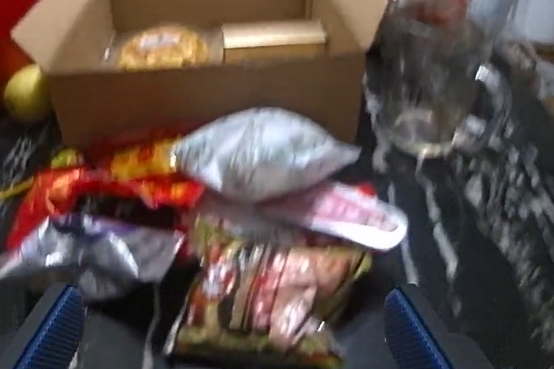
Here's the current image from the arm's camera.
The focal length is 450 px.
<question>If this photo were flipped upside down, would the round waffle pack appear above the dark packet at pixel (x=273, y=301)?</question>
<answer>no</answer>
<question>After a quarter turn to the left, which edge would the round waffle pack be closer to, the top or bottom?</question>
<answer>bottom</answer>
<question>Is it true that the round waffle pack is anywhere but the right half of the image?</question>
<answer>yes</answer>
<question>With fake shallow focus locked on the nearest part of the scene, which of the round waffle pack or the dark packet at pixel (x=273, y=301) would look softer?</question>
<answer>the round waffle pack</answer>
